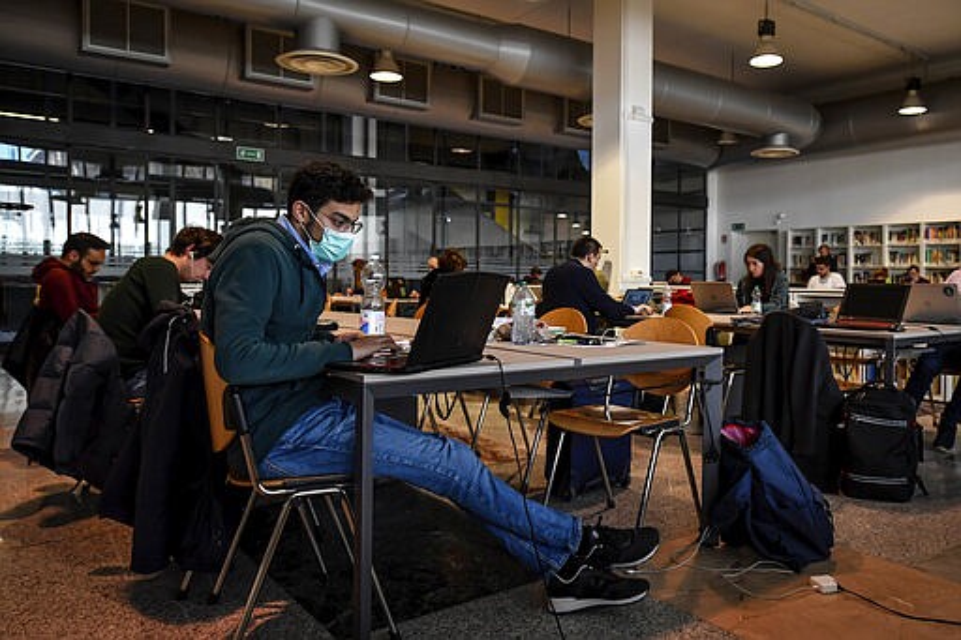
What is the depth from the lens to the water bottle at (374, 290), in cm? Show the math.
Opposite edges: (373, 254), (372, 335)
Actual size across the line of sight ≈ 27.4 cm
Size in the image = √((373 − 372)² + (335 − 254)²) = 81 px
Focal length ≈ 750 px
Depth = focal length × actual size / size in the image = 750 × 27.4 / 81 = 253.7 cm
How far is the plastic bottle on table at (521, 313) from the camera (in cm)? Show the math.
Opposite edges: (523, 282), (523, 344)
Actual size across the line of sight ≈ 23.3 cm
Size in the image = 344 − 282 = 62 px
Depth = focal length × actual size / size in the image = 750 × 23.3 / 62 = 281.9 cm
